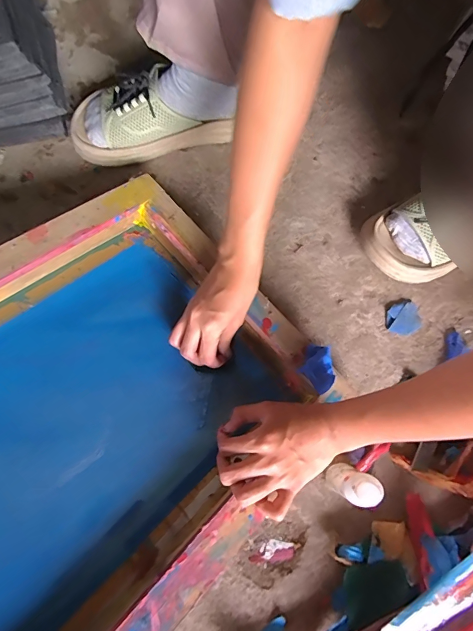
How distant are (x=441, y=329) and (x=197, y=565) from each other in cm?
38.8

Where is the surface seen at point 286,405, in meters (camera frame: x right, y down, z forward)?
(0.049, 0.090, 0.385)

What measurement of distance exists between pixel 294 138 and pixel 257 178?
1.82 inches

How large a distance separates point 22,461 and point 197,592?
195 millimetres

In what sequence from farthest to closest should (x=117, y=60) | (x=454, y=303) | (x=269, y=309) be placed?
(x=117, y=60) > (x=454, y=303) > (x=269, y=309)

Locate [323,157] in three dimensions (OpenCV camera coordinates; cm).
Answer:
(11.7, -21.1, 51.8)

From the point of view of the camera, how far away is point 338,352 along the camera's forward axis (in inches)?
18.66

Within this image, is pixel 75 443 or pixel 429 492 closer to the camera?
pixel 75 443

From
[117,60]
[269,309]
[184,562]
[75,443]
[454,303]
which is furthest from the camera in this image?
[117,60]

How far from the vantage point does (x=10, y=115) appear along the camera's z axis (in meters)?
0.472

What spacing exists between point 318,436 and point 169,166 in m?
0.393

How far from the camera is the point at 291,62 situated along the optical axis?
0.979ft

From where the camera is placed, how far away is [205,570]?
32.6 centimetres

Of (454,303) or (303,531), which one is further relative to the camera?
(454,303)

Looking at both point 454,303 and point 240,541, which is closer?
point 240,541

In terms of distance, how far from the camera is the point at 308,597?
43.1cm

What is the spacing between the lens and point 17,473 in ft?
1.157

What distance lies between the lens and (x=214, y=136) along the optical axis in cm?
51.4

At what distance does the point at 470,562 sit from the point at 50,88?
67.8 cm

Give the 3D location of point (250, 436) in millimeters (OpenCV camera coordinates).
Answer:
(13, 112, 357)

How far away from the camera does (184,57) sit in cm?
39.8

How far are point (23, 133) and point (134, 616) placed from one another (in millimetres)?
549

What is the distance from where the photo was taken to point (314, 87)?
1.042ft
